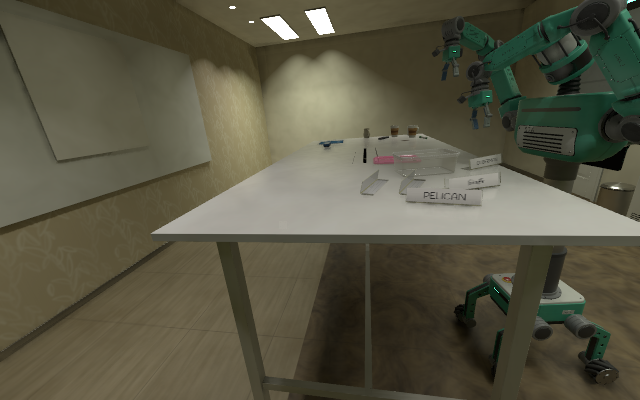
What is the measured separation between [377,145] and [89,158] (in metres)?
2.410

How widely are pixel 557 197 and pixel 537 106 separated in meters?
0.563

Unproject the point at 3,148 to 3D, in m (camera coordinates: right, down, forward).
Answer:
(-2.021, -0.329, 1.603)

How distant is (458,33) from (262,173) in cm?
115.6

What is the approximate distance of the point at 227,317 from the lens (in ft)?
5.880

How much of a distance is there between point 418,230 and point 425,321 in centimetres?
131.5

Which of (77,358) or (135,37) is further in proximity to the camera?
(135,37)

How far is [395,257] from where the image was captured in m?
2.338

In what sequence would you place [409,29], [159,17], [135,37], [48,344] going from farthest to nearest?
[409,29], [159,17], [135,37], [48,344]

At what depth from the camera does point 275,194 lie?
98.6 centimetres

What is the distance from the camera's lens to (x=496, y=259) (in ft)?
7.154

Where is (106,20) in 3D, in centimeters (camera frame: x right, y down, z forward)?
(-195.2, -164.1, 229.5)

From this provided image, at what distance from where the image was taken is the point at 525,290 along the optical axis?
70.2cm

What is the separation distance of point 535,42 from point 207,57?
4105 mm

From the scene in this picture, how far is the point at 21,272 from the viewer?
1.699 metres

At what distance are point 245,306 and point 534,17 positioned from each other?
6.103 m

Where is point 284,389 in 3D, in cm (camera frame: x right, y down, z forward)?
(-14.6, 77.9, 103.2)

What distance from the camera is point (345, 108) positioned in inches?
216.14

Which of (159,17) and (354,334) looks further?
(159,17)

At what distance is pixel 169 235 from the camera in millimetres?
709

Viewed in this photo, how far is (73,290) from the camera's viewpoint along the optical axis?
1.994m

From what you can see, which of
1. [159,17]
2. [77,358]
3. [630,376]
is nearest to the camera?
[630,376]

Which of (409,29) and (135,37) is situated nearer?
(135,37)
